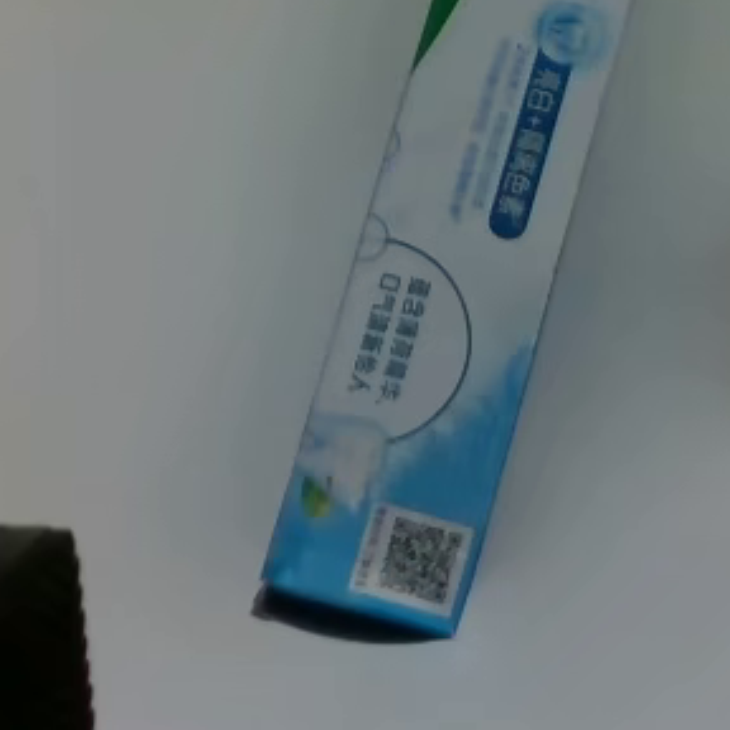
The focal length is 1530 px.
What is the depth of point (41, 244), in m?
0.381
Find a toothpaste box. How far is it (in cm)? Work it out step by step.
Pixel: (411, 419)
Edge pixels: (412, 79), (592, 131)
Size in the image = √((592 − 412)² + (131 − 79)²) = 187 px
Actual size ≈ 4.0 cm
Distance = focal length × actual size / size in the image = 1530 × 4.0 / 187 = 32.7 cm
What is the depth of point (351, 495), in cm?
31.6
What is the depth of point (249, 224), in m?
0.385
